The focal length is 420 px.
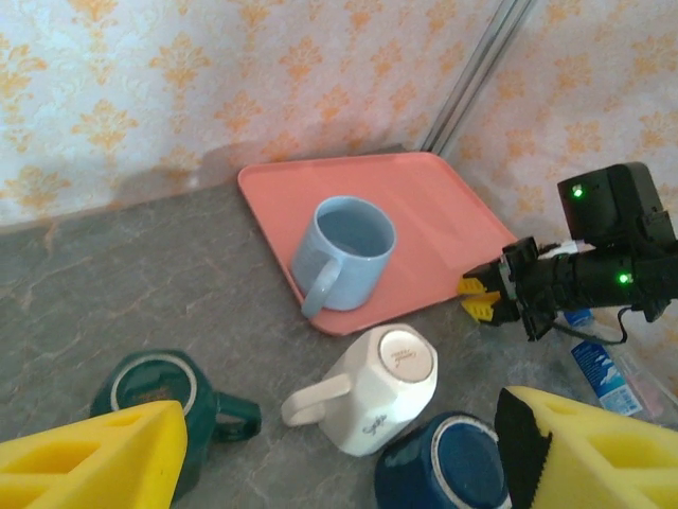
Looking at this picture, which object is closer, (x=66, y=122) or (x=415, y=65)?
(x=66, y=122)

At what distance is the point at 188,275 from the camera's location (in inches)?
17.16

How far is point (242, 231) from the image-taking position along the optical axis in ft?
1.635

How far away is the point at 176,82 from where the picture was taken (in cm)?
41.1

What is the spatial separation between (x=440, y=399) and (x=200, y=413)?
26.8 cm

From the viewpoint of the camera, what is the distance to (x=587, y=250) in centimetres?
39.2

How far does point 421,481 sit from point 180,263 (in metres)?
0.309

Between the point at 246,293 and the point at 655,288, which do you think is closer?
the point at 655,288

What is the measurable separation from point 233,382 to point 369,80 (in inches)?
17.06

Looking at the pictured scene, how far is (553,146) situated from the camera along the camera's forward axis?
25.35 inches

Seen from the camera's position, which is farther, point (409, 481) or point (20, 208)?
point (20, 208)

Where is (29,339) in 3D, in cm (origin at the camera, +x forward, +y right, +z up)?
(34.7, -25.6, -7.1)

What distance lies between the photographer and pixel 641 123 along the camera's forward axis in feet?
1.806

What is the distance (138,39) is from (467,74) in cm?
52.7

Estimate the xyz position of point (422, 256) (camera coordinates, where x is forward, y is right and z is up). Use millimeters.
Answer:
(563, 119, -1)

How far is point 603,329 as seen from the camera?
0.565 metres

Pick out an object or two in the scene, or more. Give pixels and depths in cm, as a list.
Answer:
- green mug [148,387]: 24.6 cm

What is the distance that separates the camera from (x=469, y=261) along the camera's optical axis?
58.7cm
